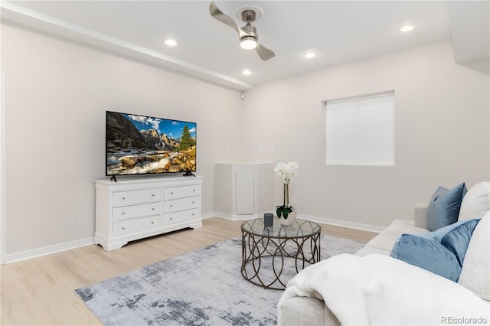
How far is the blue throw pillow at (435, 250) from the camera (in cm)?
101.0
